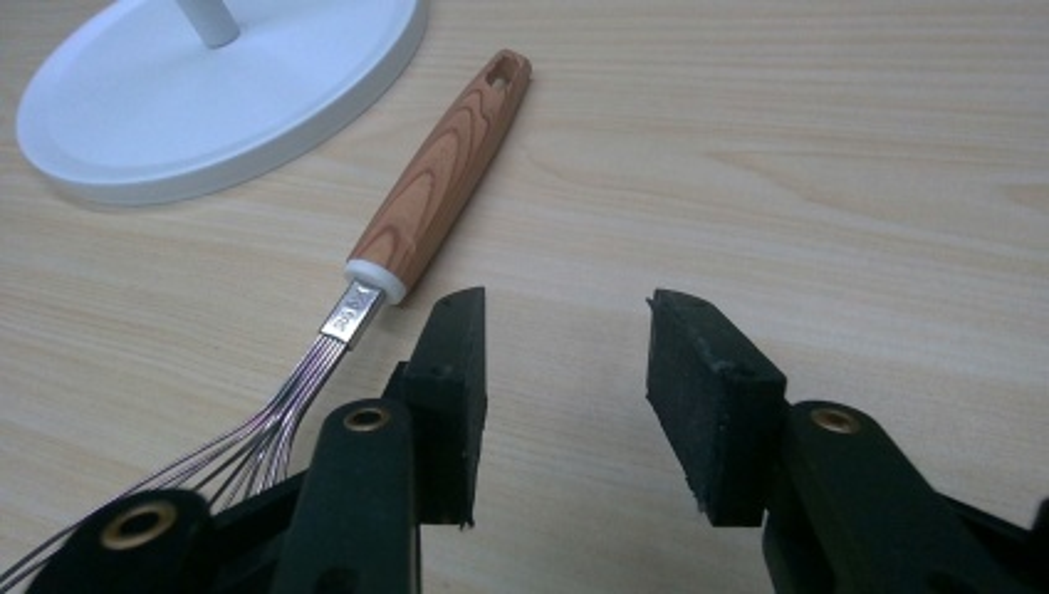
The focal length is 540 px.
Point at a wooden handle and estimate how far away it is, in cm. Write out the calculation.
Location: (409, 226)
Edge pixels: (418, 153), (474, 189)
Apparent size = sqrt((474 - 418)**2 + (189 - 153)**2) = 67 px
Actual size ~ 2.2 cm
Depth = focal length * actual size / apparent size = 540 * 2.2 / 67 = 17.7 cm
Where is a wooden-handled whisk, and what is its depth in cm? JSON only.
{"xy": [233, 466], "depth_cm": 15.4}
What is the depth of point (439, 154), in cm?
18.4
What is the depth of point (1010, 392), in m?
0.131
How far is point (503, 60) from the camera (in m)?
0.217
